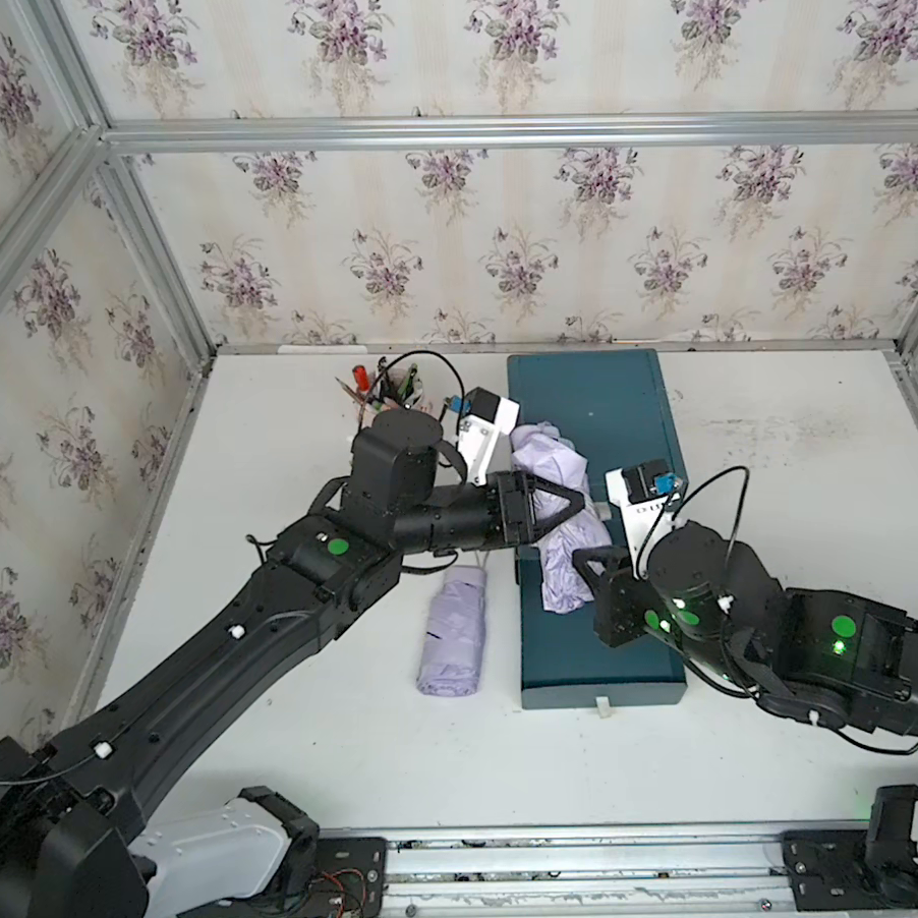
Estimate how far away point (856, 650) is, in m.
0.481
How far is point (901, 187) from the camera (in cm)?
106.9
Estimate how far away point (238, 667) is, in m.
0.476
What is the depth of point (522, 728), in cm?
85.2
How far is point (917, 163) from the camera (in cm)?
104.0
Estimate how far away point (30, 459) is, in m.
0.859
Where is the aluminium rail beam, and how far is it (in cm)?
(660, 878), 76.1 cm
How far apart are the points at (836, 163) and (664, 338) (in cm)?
38.0
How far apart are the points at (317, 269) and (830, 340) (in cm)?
86.6
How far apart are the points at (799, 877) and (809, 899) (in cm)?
1.9
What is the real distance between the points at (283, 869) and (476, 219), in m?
0.829
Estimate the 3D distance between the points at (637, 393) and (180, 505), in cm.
66.5
